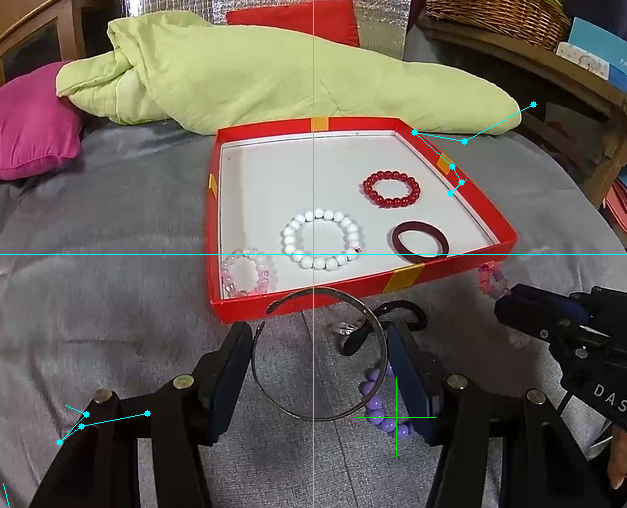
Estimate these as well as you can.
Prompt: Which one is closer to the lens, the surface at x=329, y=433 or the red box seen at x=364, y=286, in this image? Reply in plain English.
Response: Depth-wise, of the surface at x=329, y=433 and the red box seen at x=364, y=286, the nearer is the surface at x=329, y=433.

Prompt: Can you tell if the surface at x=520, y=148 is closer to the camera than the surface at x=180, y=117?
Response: no

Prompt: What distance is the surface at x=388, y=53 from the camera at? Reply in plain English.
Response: The camera sees the surface at x=388, y=53 at a depth of 82.2cm.

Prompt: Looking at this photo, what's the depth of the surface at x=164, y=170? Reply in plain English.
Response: The range from the camera to the surface at x=164, y=170 is 33.3cm.

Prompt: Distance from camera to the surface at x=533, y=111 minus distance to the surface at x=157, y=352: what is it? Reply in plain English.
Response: Relative to the camera, the surface at x=533, y=111 is deeper than the surface at x=157, y=352 by 51.3cm.

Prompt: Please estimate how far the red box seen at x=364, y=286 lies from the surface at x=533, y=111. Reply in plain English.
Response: Straight-line distance, the red box seen at x=364, y=286 to the surface at x=533, y=111: 103.0cm.

